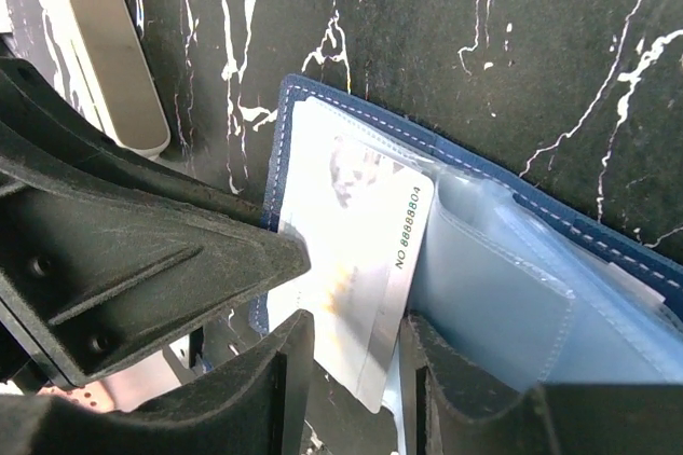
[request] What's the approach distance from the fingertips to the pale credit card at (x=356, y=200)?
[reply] About 2.6cm.
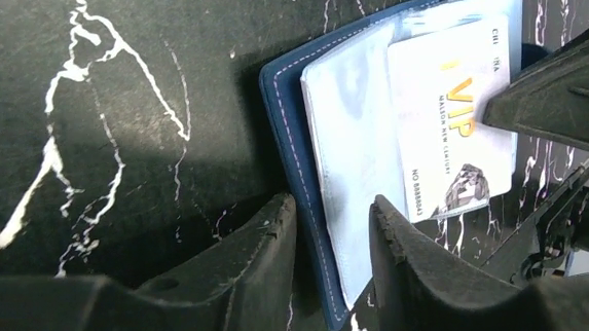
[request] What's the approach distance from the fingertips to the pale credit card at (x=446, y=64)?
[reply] About 5.8cm.
